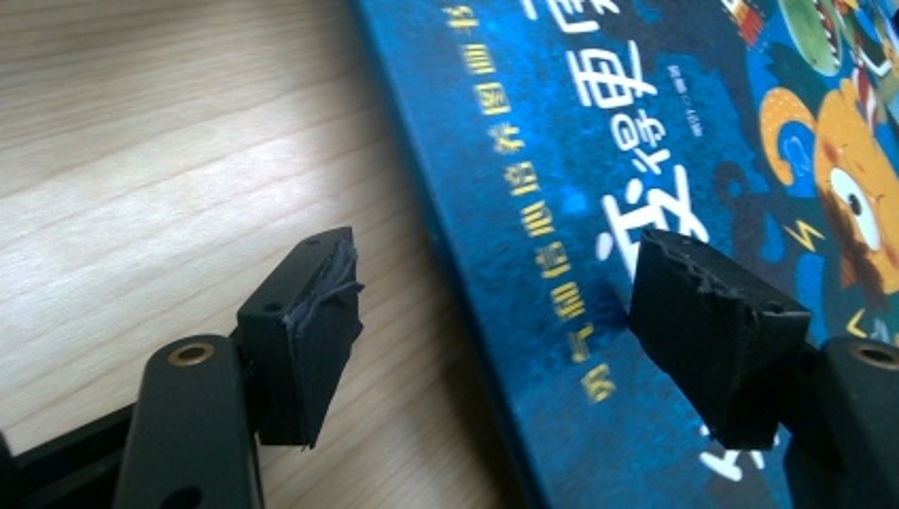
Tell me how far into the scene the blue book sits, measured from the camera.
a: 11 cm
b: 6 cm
a
